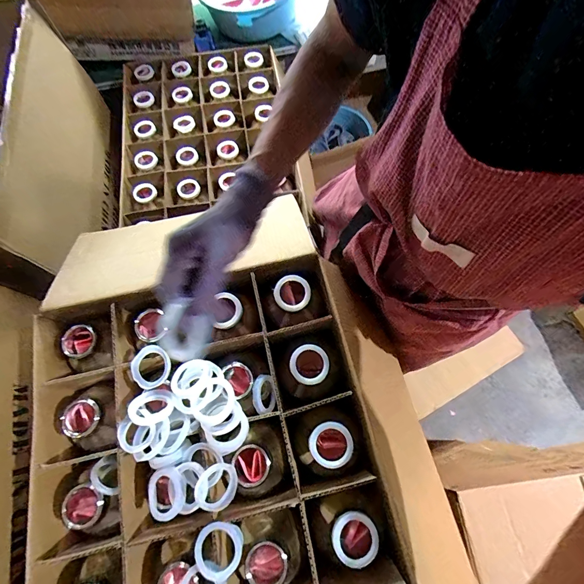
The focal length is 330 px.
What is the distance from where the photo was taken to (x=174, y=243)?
287mm

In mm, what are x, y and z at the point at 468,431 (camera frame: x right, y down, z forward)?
(712, 562, 1324)

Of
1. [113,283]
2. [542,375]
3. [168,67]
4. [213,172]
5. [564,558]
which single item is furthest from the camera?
[542,375]

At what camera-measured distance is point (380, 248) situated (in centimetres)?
44.6

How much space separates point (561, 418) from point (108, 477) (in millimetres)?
1605

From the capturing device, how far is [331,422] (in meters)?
0.454

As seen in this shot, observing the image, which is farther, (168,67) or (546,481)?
(168,67)

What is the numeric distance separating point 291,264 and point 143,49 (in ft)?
3.030

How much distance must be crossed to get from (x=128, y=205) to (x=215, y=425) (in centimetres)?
69.8

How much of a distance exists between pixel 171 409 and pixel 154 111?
88.4cm

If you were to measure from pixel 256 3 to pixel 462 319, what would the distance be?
1158mm

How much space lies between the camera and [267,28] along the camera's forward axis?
1.050m

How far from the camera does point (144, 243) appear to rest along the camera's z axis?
0.628m

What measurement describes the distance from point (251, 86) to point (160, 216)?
0.490m

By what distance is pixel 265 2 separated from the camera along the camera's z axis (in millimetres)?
1030

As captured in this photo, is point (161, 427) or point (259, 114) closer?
point (161, 427)

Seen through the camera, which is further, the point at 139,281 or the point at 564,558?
the point at 139,281

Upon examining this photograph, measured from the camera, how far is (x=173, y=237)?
287 mm

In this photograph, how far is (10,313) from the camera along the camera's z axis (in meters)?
0.544

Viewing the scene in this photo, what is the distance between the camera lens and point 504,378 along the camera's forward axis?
139.8 cm

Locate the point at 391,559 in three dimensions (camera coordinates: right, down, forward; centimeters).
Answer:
(13.0, 35.0, 42.8)

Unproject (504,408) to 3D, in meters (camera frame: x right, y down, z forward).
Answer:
(0.880, 0.484, 1.358)

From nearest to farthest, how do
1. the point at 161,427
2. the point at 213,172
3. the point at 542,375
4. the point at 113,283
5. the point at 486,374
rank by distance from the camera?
the point at 161,427 → the point at 113,283 → the point at 213,172 → the point at 486,374 → the point at 542,375
